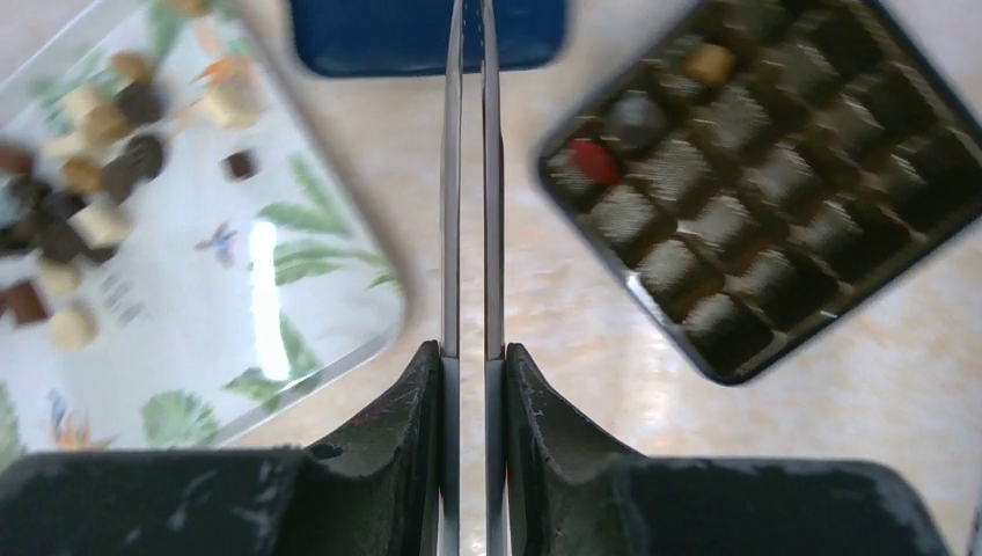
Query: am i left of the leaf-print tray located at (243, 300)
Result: no
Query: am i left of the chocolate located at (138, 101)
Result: no
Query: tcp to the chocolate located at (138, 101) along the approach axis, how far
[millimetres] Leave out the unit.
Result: 234
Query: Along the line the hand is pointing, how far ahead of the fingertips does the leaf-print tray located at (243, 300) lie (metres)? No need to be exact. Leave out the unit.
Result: 0.15
